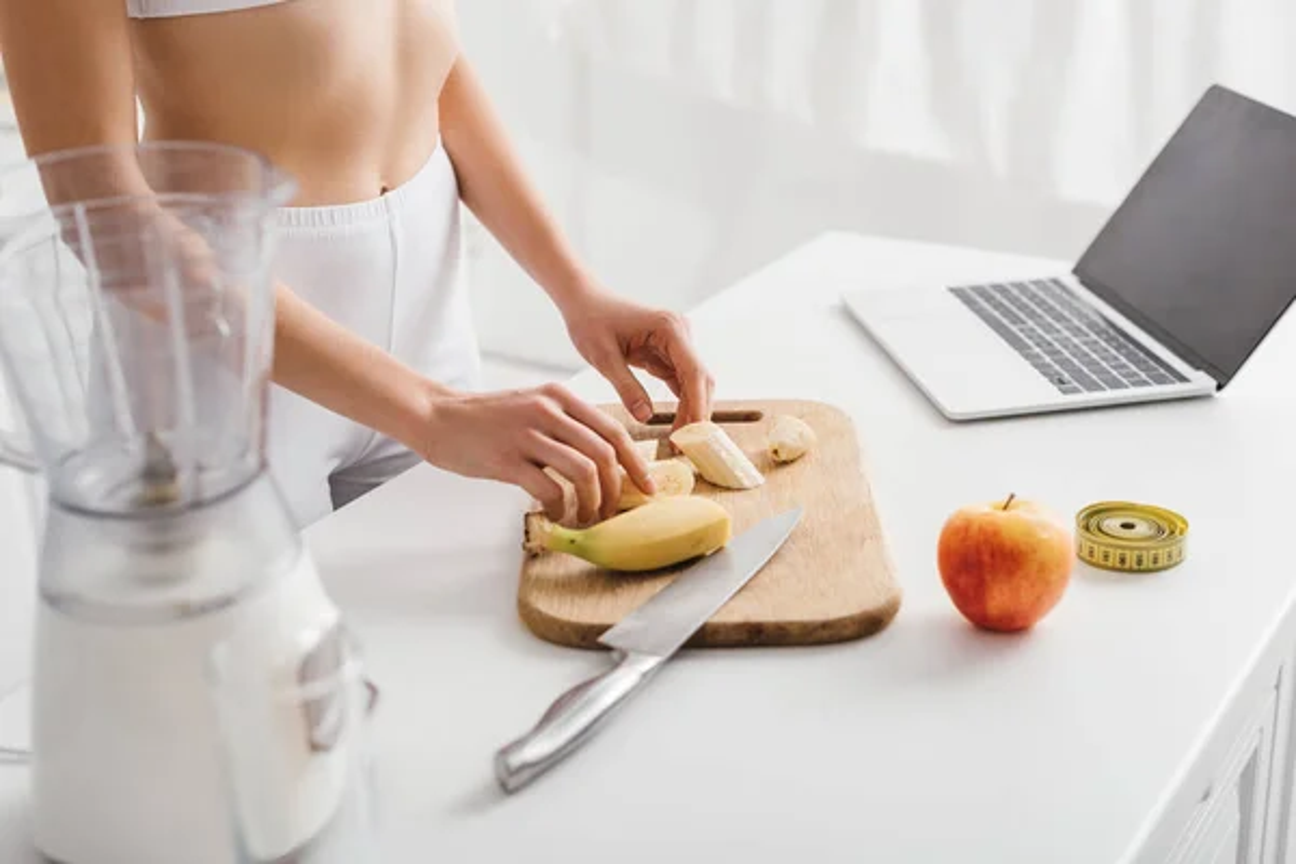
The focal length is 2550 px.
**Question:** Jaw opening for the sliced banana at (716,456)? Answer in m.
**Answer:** Width-wise, the sliced banana at (716,456) comes in at 0.03 meters.

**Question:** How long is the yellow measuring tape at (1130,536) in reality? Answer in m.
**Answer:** The longest measurement of the yellow measuring tape at (1130,536) is around 0.07 meters.

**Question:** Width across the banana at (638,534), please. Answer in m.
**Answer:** The real width of the banana at (638,534) is roughly 0.04 meters.

